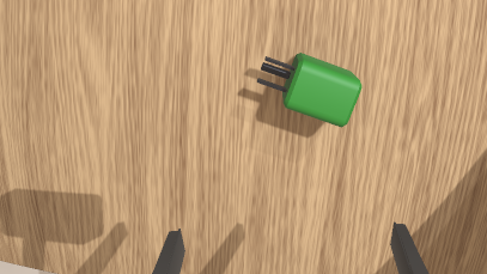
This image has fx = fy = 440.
the charger along-axis offset from the jaw tips	3.9 inches
Image vertical correction to aim the fingers at the charger	Up
TCP delta to the spot at pixel (438,25)	Right 3.8 inches; up 1.5 inches; forward 5.6 inches
jaw tip to the spot at pixel (206,266) distance	7.0 inches
